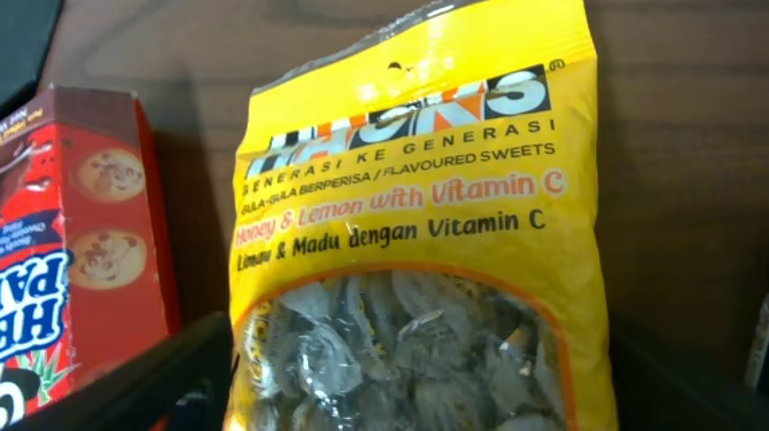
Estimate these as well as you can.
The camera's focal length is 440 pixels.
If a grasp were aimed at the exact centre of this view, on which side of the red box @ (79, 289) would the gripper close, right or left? Right.
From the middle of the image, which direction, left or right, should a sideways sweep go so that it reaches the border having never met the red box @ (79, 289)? Right.
